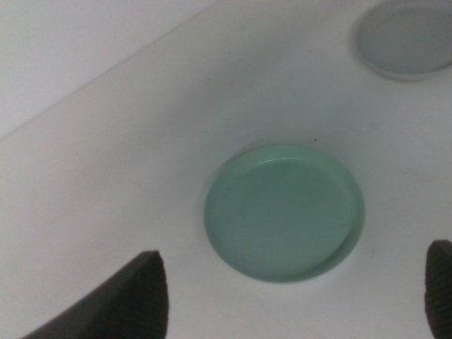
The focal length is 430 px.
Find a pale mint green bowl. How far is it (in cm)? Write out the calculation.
Pixel: (283, 213)
Endpoints: (204, 214), (363, 214)
Span in pixels = 363 - 204 = 159 px
Actual span ≈ 18.8 cm
Depth = focal length × actual span / span in pixels = 430 × 18.8 / 159 = 50.8 cm
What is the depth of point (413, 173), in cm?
54.4
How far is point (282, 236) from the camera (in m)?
0.496
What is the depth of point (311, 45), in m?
0.728
